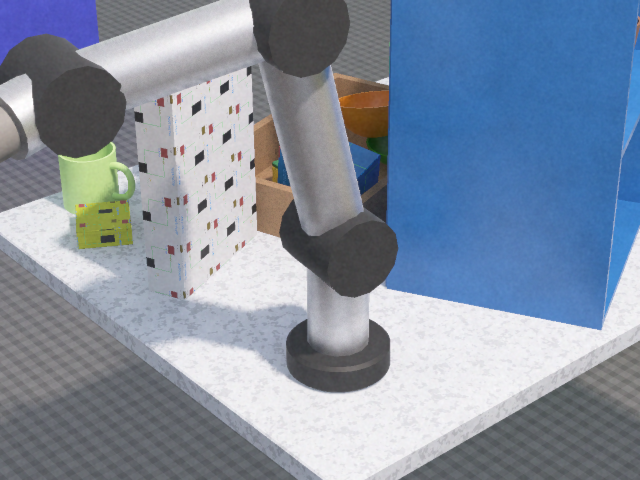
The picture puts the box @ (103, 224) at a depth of 184 centimeters.
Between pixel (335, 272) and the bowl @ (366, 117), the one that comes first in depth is pixel (335, 272).
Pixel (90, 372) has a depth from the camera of 297 centimeters.
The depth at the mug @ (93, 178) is 189 centimeters.
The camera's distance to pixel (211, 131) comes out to 168 centimeters.
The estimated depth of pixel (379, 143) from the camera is 207 centimeters.
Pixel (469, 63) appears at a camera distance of 155 centimeters.
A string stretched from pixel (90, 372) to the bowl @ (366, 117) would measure 123 centimeters.
